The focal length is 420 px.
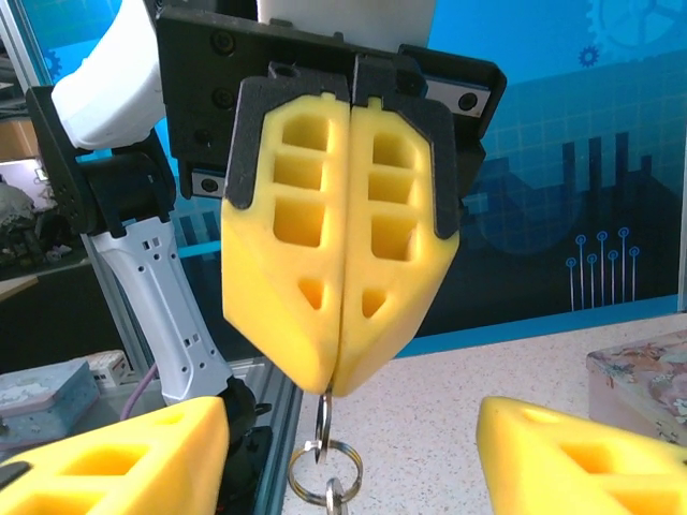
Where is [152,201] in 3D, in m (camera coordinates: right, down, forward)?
(-0.184, -0.058, 0.400)

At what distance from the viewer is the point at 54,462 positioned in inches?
2.55

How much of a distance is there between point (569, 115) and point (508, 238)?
0.22 meters

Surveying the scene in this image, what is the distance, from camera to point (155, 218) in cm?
40.3

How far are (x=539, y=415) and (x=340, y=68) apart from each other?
0.313 feet

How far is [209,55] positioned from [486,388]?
23.53 inches

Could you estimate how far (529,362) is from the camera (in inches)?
25.24

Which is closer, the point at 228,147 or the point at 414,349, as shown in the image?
the point at 228,147

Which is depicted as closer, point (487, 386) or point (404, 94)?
point (404, 94)

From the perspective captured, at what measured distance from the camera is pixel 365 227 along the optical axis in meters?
0.09

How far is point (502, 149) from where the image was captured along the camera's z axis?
2.279ft

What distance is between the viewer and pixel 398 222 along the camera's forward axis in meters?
0.09

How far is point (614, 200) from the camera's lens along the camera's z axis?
0.72m

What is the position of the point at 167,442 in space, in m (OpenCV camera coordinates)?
(-0.030, 0.031, 0.071)

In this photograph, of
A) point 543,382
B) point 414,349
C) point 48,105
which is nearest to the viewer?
point 48,105

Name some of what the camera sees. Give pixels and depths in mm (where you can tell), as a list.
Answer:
- pink illustrated tin (644, 376): 442 mm
- thin silvery key ring (323, 420)

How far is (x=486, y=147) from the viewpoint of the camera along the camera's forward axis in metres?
0.69

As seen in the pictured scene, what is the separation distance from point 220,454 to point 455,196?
3.02 inches
